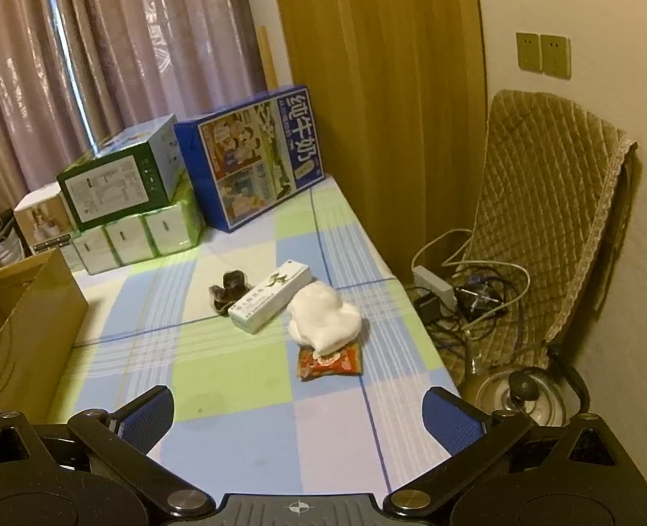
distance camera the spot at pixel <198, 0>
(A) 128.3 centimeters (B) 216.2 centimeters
(A)
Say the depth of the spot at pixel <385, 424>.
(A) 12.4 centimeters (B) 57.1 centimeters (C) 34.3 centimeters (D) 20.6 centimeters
(C)
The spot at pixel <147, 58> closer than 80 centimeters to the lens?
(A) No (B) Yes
(A)
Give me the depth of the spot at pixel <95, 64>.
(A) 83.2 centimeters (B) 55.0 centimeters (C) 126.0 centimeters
(C)
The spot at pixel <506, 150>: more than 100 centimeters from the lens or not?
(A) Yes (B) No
(B)
